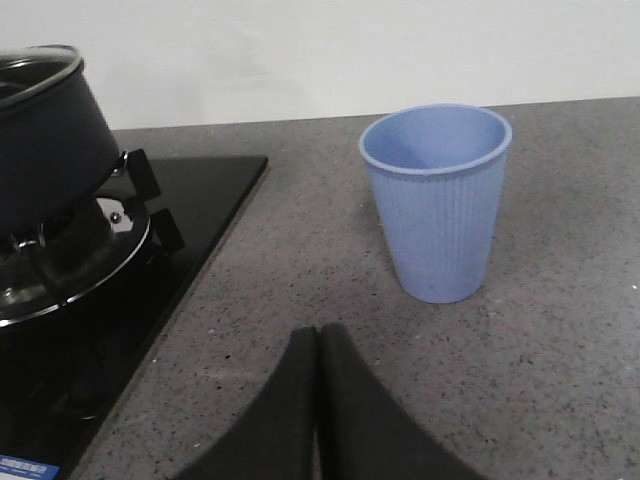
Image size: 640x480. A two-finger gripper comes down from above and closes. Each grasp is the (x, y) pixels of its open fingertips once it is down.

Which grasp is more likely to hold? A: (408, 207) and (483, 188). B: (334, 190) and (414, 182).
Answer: B

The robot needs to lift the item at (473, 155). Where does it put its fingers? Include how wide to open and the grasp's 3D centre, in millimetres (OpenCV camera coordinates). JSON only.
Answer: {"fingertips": [[361, 210], [523, 184]], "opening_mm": 90, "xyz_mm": [66, -18, 276]}

